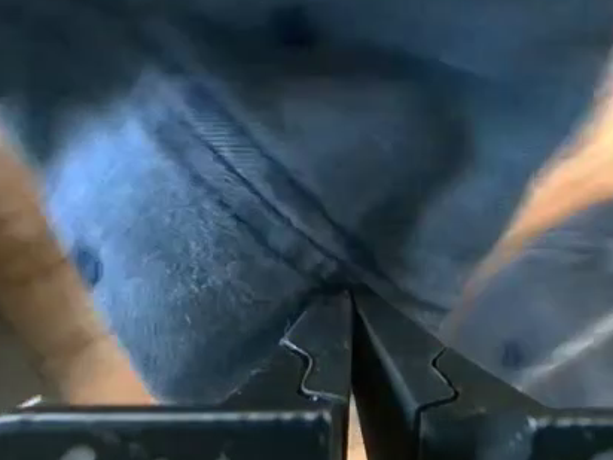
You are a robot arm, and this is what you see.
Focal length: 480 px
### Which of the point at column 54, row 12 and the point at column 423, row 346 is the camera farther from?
The point at column 54, row 12

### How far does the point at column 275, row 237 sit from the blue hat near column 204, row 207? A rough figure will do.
2 cm

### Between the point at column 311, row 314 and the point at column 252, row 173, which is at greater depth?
The point at column 252, row 173

